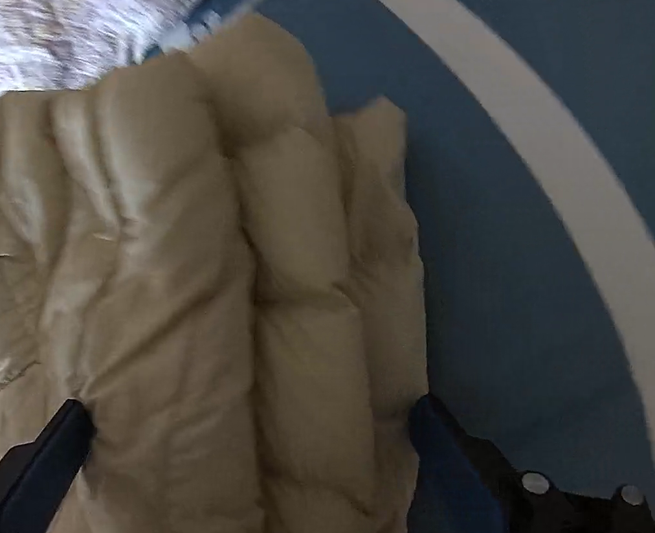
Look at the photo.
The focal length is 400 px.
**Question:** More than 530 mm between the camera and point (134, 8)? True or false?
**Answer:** false

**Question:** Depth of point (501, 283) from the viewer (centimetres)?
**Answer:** About 12.6 cm from the camera.

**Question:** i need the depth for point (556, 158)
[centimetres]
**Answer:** Roughly 12.2 cm.

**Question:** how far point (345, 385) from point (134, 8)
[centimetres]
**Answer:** About 27.8 cm apart.

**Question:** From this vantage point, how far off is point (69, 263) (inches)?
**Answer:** Depth: 3.9 in.

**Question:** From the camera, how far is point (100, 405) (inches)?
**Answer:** It's roughly 3.3 in from the lens.

